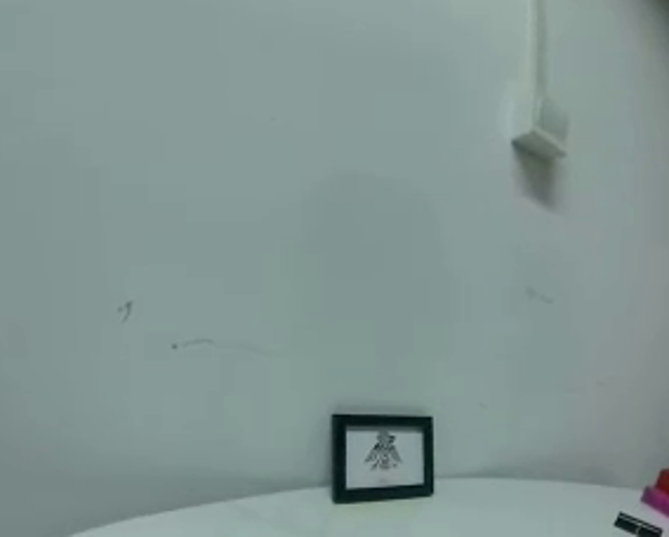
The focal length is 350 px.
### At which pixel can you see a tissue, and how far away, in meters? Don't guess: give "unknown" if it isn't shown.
unknown

